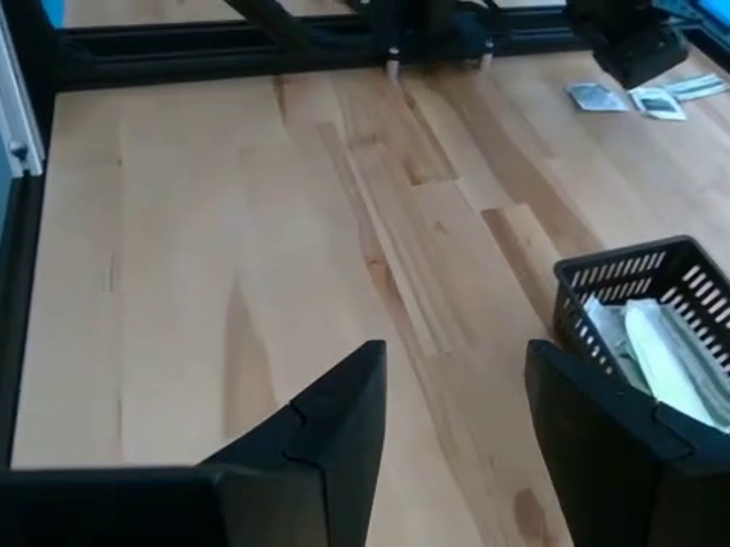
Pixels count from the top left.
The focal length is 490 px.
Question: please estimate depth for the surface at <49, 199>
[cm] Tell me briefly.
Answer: Estimated at 38.1 cm.

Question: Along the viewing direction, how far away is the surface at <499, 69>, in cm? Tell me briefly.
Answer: Depth: 52.6 cm.

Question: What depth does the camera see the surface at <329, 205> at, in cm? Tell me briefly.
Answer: Close to 39.0 cm.

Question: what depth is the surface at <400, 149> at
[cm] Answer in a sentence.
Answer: It's about 43.5 cm away.

